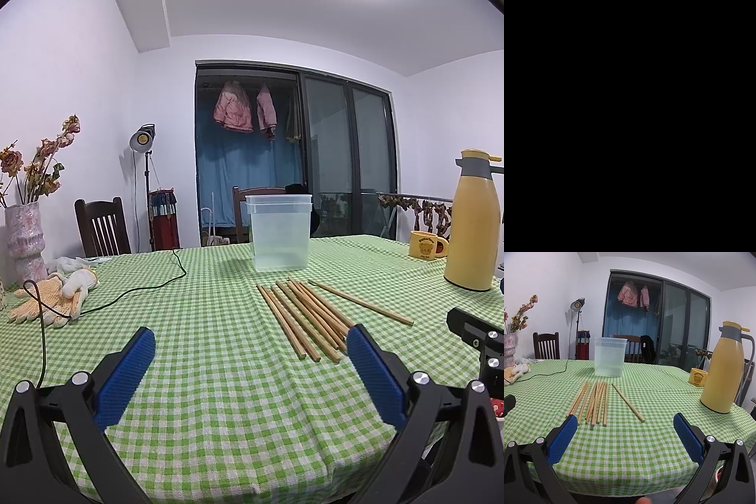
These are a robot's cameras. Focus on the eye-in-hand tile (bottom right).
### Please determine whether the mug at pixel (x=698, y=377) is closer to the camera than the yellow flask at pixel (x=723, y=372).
no

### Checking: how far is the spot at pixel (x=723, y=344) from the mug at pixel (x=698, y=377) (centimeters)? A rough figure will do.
27 cm

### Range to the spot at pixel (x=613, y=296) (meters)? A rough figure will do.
2.63 m

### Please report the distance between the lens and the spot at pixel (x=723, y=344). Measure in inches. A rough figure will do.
11 in

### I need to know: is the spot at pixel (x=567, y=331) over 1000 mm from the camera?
yes

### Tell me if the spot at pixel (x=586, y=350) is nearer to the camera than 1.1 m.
no

